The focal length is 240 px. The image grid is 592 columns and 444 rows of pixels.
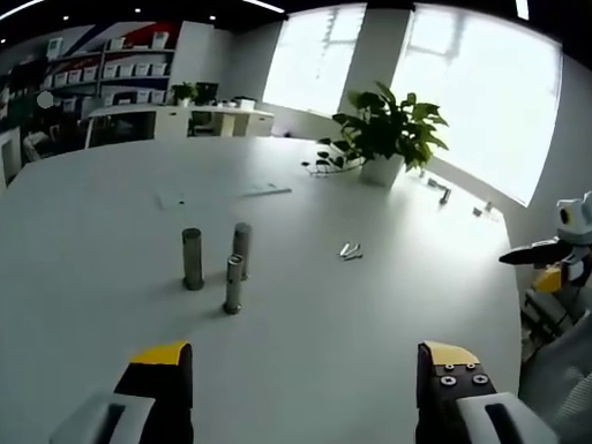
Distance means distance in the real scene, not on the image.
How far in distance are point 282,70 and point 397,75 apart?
2094mm

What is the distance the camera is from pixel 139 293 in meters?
0.212

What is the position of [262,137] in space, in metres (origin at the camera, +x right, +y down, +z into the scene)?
(-0.162, -0.409, 1.129)

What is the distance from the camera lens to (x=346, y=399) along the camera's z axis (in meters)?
0.164

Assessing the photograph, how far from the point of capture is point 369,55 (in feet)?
7.555

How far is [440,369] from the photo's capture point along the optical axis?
7.3cm

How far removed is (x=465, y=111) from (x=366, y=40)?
57.56 inches

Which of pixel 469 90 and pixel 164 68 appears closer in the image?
pixel 469 90

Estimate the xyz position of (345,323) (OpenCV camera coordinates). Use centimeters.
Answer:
(5.4, 11.0, 24.6)

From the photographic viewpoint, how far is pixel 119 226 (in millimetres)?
299

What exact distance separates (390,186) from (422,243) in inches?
16.17

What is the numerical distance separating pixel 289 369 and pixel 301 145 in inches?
42.64

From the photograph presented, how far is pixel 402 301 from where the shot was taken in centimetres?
29.6

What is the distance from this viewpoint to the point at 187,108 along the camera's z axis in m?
2.352

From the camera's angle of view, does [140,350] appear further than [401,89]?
No

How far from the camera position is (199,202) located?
419 millimetres

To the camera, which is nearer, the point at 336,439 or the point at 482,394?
the point at 482,394

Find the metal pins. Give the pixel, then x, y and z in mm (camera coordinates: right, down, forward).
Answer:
(233, 286), at (-57, 58, 213)
